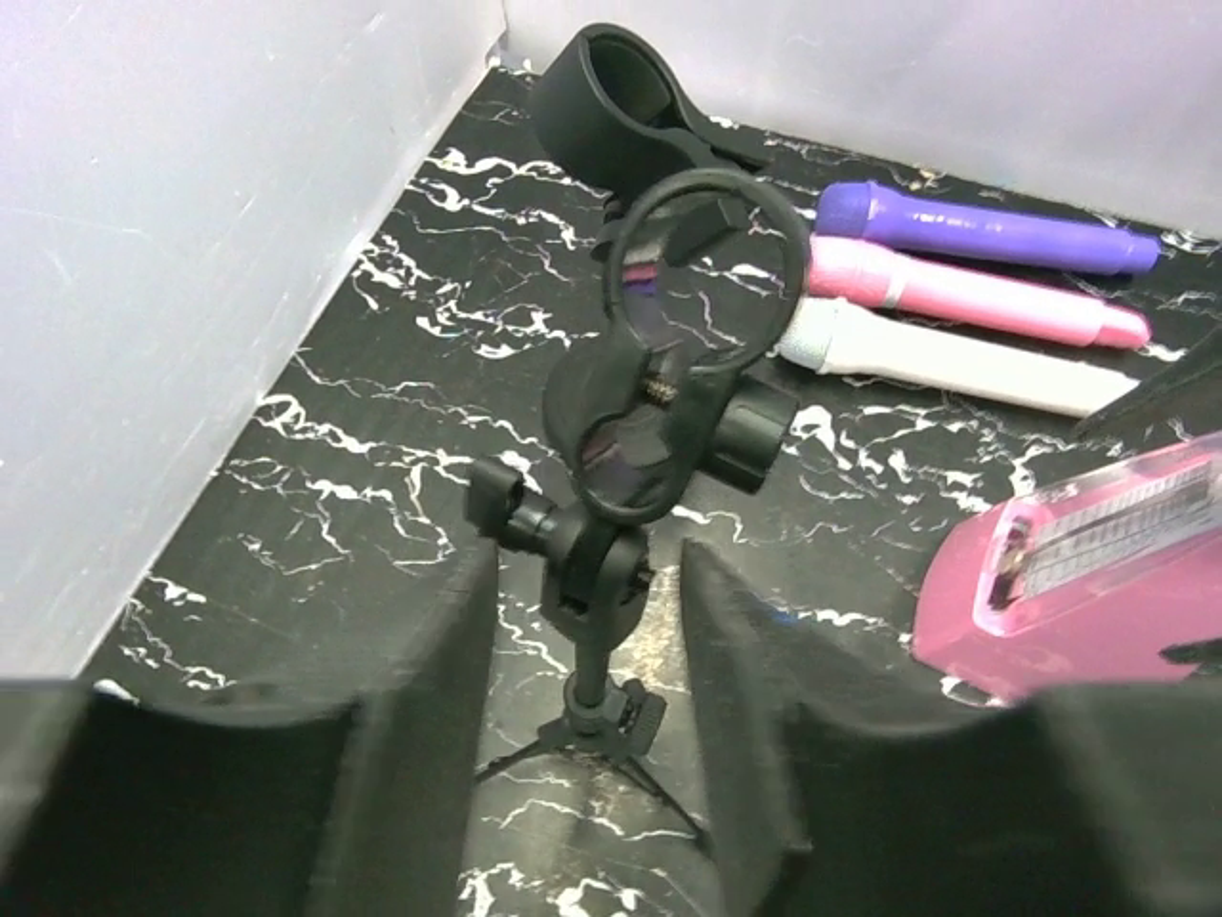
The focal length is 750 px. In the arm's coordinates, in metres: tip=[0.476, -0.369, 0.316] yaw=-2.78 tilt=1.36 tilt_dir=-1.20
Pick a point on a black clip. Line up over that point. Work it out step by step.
Black clip: at (617, 123)
Spot straight below the gripper: (605, 711)
Gap right in the picture ≈ 0.008 m
Gap up in the picture ≈ 0.185 m
Picture right, in the arm's axes = (cos(yaw), sin(yaw)) = (cos(-2.78), sin(-2.78)) = (-0.935, -0.354)
Picture up, in the arm's axes = (-sin(yaw), cos(yaw)) = (0.354, -0.935)
Move = gap right × picture right + gap up × picture up = 0.008 × (-0.935, -0.354) + 0.185 × (0.354, -0.935) = (0.058, -0.176) m
Goal = tip + move = (0.476, -0.369) + (0.058, -0.176) = (0.534, -0.545) m
Distance to move = √(0.058² + (-0.176)²) = 0.185 m
Lined up already (within 0.02 m)? 0.185 ≥ 0.02, so no
